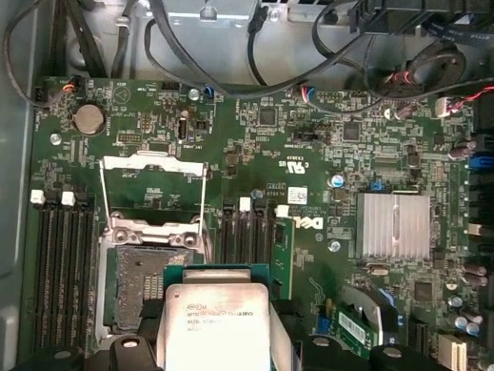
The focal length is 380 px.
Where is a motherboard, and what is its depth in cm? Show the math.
Pixel: (156, 175)
Edge pixels: (27, 218), (473, 221)
Size in pixels = √((473 − 27)² + (221 − 218)²) = 446 px
Physical size ≈ 30.4 cm
Depth = focal length × physical size ÷ size in pixels = 380 × 30.4 ÷ 446 = 25.9 cm
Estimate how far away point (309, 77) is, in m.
0.252
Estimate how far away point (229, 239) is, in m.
0.253
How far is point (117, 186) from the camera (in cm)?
26.0
